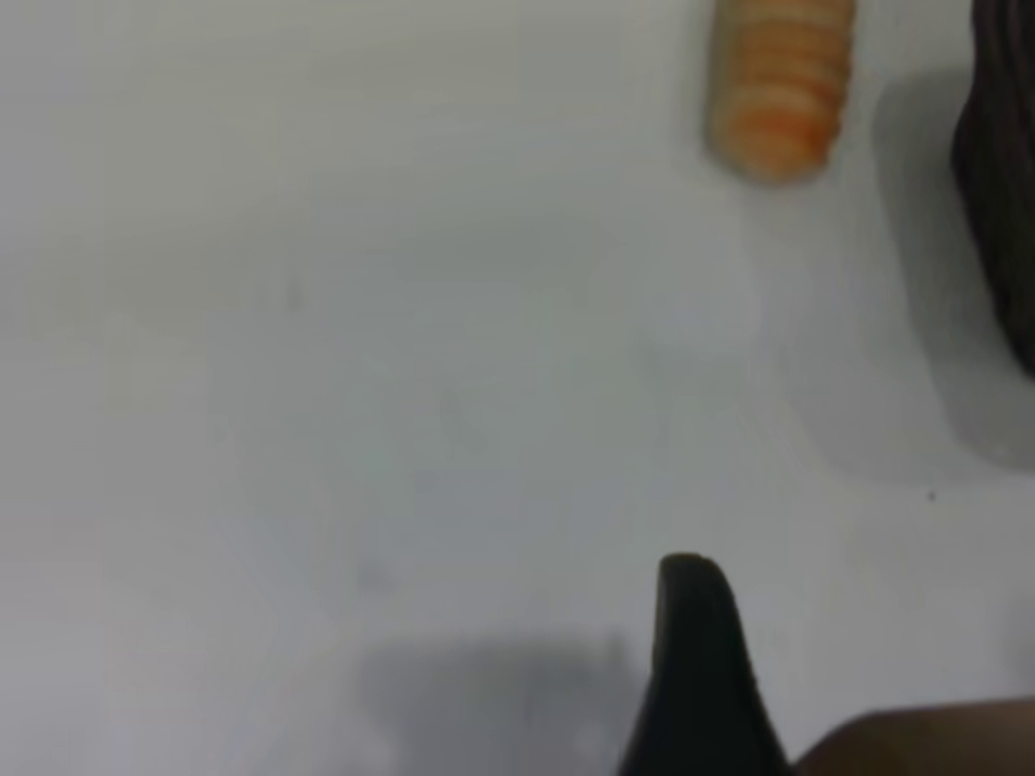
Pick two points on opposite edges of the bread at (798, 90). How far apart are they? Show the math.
Physical size ≈ 5.9 cm
Endpoints: (712, 85), (846, 93)
Apparent size = √((846 - 712)² + (93 - 85)²) = 134 px
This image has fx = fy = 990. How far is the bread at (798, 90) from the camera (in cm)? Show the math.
Distance = focal length · physical size / apparent size = 990 · 5.9 / 134 = 43.6 cm
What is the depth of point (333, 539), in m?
0.433
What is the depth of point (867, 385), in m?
0.446
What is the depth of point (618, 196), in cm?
47.2
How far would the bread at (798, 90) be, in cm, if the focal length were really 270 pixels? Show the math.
Distance = focal length · physical size / apparent size = 270 · 5.9 / 134 = 11.9 cm
